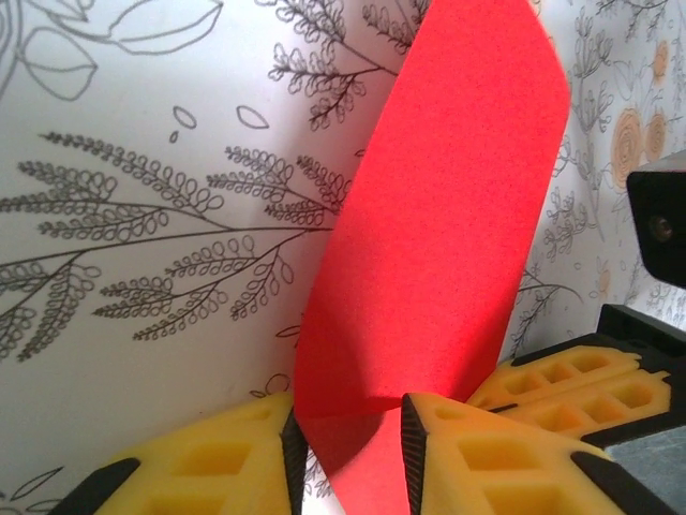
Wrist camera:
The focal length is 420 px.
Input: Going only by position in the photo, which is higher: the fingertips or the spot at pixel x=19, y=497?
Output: The fingertips
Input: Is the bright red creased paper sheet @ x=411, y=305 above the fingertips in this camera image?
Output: Yes
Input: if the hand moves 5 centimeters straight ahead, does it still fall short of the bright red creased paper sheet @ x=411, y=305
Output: No
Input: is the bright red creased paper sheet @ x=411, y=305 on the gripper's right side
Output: Yes
